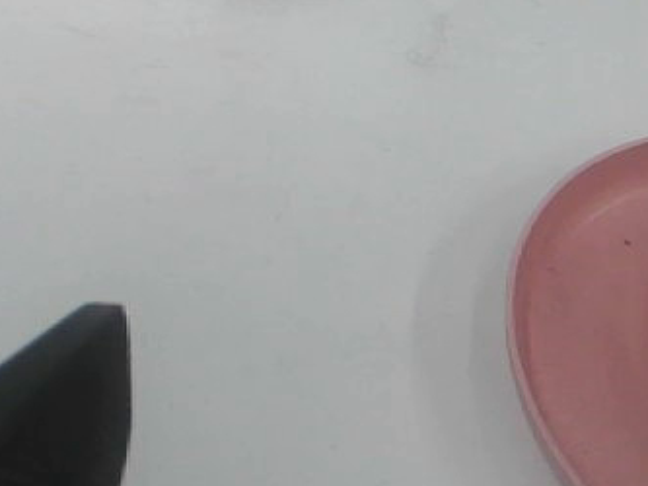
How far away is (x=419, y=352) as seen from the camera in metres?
0.394

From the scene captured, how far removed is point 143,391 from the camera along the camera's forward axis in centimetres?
39.2

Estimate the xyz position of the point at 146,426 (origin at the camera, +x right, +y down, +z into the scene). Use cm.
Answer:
(-6.5, 6.7, 38.4)

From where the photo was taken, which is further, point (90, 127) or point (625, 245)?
point (90, 127)

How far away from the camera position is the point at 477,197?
0.439m

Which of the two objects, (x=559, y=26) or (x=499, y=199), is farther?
(x=559, y=26)

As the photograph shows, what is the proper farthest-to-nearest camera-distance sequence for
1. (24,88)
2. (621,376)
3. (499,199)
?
1. (24,88)
2. (499,199)
3. (621,376)

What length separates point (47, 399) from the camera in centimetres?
9.4

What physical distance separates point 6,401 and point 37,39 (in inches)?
17.79

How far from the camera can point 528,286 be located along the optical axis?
39.2cm

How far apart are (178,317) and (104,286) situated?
36 millimetres

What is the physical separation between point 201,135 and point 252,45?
66mm

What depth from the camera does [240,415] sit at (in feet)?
1.261

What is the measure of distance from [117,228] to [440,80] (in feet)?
0.564

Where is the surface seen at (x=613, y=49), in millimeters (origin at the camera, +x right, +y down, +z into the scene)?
(152, -101, 492)

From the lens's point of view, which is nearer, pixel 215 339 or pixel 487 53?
pixel 215 339

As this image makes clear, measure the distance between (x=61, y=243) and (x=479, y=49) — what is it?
0.739 feet

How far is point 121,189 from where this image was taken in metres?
0.451

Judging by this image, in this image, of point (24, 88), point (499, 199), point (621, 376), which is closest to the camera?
point (621, 376)

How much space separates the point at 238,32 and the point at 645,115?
215 millimetres

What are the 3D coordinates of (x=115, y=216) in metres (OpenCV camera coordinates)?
(-0.091, -0.012, 0.443)

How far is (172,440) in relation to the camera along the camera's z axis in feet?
1.246

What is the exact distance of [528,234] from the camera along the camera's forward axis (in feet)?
1.281
